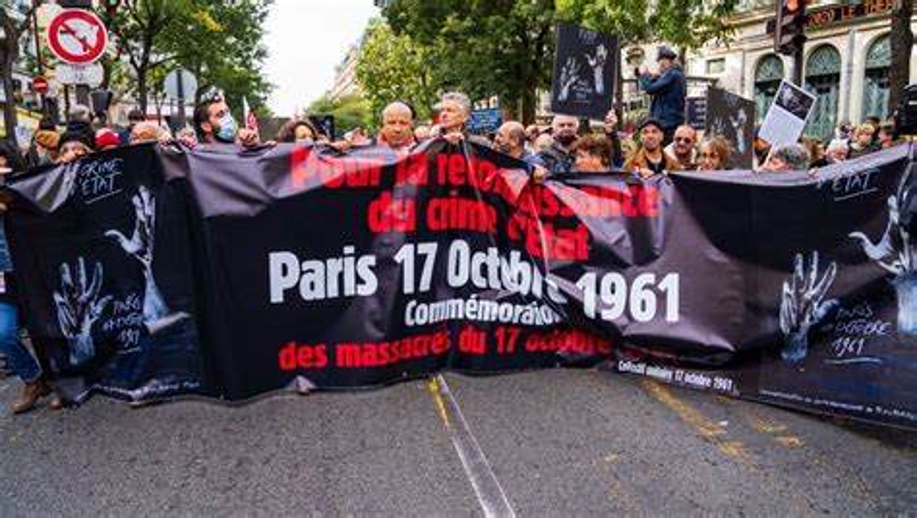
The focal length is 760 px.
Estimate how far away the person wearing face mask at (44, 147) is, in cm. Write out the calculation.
Edge pixels: (45, 129), (45, 164)
True span ≈ 33.8 cm
Apparent span = 164 − 129 = 35 px
Distance = focal length × true span / apparent span = 760 × 33.8 / 35 = 733.9 cm
